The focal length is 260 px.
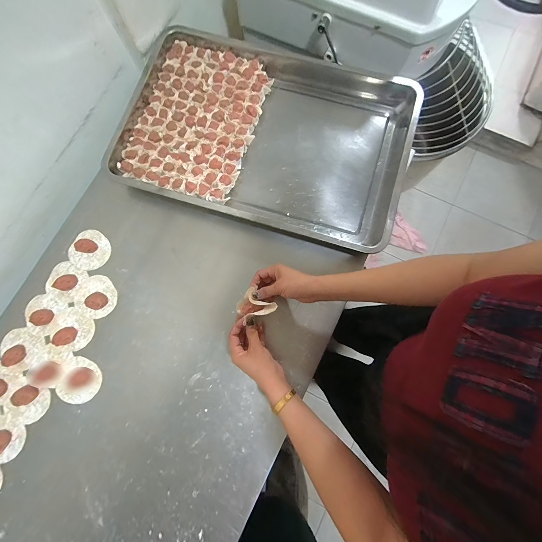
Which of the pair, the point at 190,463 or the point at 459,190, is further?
the point at 459,190

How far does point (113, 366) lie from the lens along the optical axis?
0.502 m

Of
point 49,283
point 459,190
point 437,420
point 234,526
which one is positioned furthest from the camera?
point 459,190

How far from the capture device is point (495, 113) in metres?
1.250

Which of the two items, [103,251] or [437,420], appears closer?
[437,420]

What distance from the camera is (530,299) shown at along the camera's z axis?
18.1 centimetres

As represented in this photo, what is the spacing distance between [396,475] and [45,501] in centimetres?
62.0

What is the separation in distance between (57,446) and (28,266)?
0.367m

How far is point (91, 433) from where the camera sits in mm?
481

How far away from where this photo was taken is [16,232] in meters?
0.530

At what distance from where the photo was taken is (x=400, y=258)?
1.313m

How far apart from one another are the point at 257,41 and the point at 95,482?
111.8 centimetres

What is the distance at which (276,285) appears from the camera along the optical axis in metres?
0.438

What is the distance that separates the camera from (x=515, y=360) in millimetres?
168

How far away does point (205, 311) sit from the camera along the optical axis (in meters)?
0.515

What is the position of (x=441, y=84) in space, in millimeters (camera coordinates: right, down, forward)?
(421, -461, 640)

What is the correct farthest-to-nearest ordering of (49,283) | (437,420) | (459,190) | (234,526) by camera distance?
1. (459,190)
2. (49,283)
3. (234,526)
4. (437,420)

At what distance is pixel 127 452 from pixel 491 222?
168.8cm

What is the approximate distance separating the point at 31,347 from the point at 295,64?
2.617ft

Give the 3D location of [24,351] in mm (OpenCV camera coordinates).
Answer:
(-474, 155, 499)

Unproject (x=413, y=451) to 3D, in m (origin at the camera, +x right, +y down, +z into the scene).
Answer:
(0.107, 0.136, 0.195)

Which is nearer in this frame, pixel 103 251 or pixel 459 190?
pixel 103 251

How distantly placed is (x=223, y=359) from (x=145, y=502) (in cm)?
27.5
